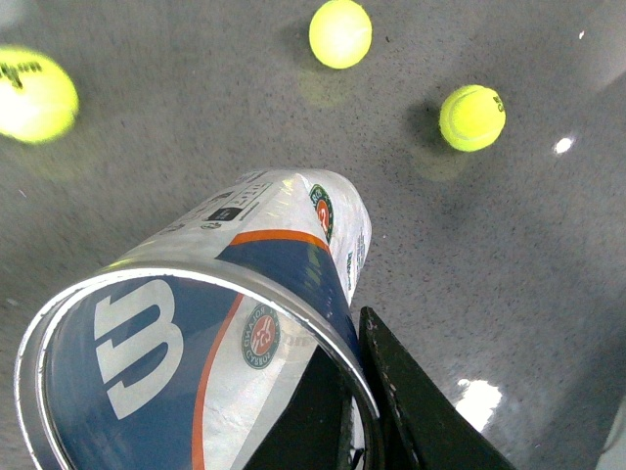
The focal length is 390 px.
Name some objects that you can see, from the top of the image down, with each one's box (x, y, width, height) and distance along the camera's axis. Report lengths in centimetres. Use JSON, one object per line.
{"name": "yellow tennis ball", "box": [309, 0, 63, 70], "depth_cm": 39.7}
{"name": "yellow tennis ball", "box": [0, 45, 78, 99], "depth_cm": 29.9}
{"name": "yellow tennis ball", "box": [439, 84, 67, 68], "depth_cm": 39.3}

